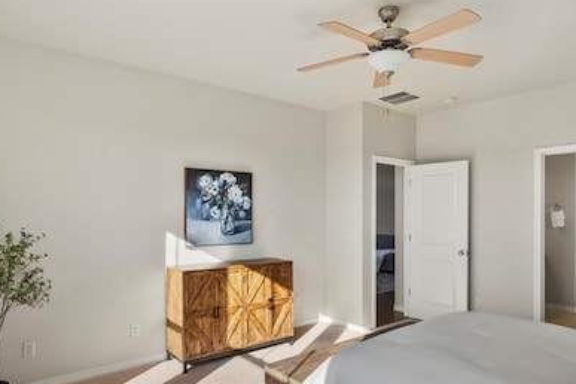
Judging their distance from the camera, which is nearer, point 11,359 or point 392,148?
point 11,359

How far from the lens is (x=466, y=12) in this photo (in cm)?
208

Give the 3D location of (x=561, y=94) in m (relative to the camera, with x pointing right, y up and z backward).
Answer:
(2.78, 0.98, -4.33)

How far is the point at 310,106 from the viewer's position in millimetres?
5157

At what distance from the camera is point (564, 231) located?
6.02 metres

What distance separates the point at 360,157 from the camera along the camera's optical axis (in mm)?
4942

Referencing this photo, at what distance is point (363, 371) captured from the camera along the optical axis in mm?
2000

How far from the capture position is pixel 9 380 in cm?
313

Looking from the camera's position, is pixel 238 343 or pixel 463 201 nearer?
pixel 238 343

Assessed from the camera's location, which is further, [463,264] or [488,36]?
[463,264]

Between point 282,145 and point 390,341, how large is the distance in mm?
3038

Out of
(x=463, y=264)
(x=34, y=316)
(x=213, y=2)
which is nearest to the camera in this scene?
(x=213, y=2)

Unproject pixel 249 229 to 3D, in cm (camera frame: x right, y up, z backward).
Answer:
(-41, -42, -455)

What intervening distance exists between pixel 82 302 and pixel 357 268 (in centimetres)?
286

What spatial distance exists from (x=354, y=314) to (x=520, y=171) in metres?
2.43

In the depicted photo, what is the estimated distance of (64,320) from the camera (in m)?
3.39

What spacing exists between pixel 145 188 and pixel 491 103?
3916mm

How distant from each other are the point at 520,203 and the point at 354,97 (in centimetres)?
215

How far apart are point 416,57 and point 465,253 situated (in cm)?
294

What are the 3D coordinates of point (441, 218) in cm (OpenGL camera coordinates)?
(189, -33, -518)

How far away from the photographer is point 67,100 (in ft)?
11.6

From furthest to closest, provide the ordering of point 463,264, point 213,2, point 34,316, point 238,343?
point 463,264 > point 238,343 > point 34,316 > point 213,2

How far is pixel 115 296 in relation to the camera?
3.65 meters
